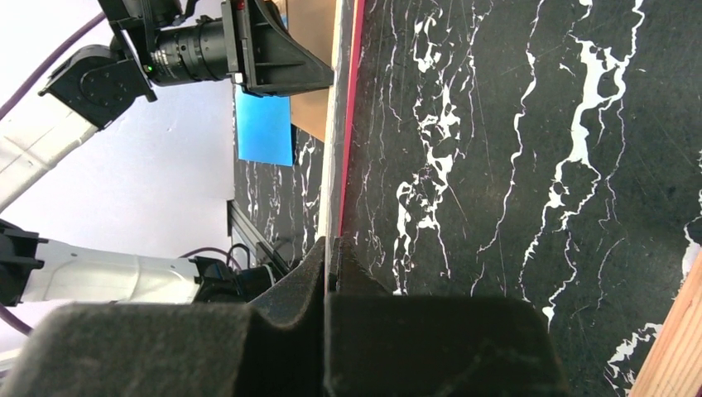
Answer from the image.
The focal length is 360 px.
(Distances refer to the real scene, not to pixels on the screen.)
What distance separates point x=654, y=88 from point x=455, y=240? Looks like 5.9 in.
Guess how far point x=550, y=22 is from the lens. That's 7.8 in.
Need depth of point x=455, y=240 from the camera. I'd estimate 10.8 in.
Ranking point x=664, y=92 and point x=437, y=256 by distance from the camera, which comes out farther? Point x=437, y=256 is further.
